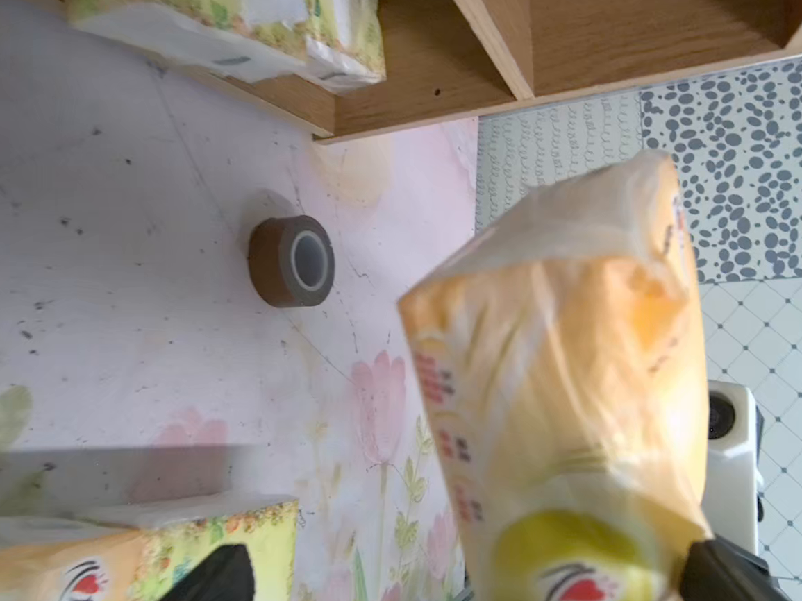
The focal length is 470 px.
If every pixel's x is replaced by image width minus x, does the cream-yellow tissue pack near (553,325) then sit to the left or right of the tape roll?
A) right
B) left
B) left
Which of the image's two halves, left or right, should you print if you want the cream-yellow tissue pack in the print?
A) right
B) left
A) right
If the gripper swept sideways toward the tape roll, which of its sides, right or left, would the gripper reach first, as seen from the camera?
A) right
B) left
A) right
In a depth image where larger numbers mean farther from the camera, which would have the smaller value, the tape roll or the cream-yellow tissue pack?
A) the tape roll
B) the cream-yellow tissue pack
B) the cream-yellow tissue pack
